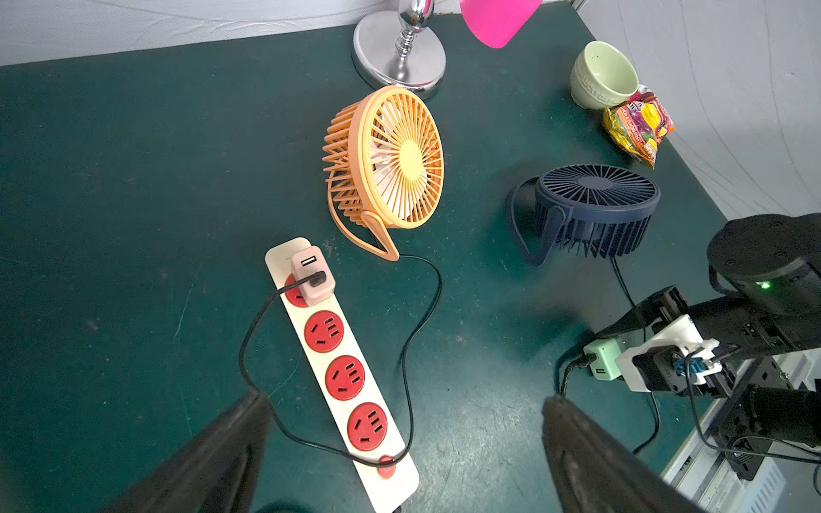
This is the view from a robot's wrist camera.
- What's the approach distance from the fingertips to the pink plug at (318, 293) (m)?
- about 0.133 meters
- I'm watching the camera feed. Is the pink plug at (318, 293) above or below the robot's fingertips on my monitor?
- above
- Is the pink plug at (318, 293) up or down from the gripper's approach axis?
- down
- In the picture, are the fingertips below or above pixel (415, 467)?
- above
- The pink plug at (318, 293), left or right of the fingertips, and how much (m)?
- 0.072 meters left
